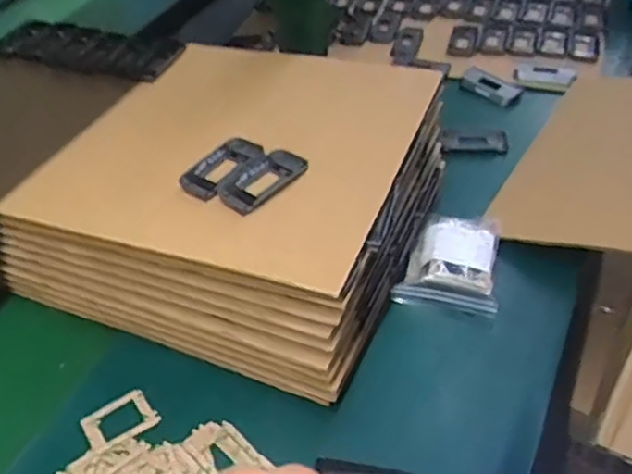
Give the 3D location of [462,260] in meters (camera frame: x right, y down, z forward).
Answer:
(0.129, 0.021, 0.581)

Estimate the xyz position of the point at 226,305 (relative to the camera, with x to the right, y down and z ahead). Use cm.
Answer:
(-6.9, 5.2, 49.8)

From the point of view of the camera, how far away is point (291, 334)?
1.593 ft

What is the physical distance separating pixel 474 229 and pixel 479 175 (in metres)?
0.122

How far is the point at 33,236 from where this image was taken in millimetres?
545

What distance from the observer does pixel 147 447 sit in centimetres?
49.7

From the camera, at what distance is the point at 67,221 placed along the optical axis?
52.1cm

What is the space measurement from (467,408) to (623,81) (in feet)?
1.301

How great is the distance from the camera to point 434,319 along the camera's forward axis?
0.578 metres

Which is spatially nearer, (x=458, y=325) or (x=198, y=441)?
(x=198, y=441)

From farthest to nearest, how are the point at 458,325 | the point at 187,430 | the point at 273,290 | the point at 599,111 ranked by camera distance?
the point at 599,111, the point at 458,325, the point at 187,430, the point at 273,290

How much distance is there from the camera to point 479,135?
2.422ft

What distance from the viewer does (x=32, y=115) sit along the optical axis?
65.1cm

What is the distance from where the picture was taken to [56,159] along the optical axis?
589mm

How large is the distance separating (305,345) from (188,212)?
5.61 inches

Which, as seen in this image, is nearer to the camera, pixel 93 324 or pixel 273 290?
pixel 273 290

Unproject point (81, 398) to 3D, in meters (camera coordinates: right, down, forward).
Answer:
(-0.201, 0.139, 0.552)

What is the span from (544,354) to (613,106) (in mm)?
284

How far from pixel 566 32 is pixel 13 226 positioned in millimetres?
716

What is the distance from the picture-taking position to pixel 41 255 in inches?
22.14

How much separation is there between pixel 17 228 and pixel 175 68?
241 mm

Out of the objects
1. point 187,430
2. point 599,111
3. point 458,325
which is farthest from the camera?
point 599,111

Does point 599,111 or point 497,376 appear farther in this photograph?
point 599,111
